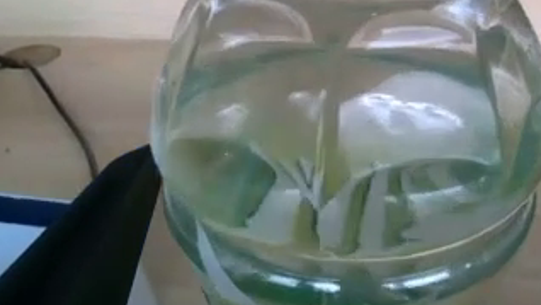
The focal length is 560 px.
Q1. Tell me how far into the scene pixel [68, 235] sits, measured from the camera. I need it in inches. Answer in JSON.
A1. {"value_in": 3.6}

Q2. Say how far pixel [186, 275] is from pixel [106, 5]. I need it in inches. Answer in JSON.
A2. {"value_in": 12.4}

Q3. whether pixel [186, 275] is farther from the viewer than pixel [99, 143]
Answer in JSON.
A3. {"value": false}

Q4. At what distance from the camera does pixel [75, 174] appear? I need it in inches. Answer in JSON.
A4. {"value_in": 14.6}

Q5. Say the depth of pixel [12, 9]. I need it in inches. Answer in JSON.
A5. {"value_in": 21.2}

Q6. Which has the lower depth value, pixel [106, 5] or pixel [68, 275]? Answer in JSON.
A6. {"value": "pixel [68, 275]"}

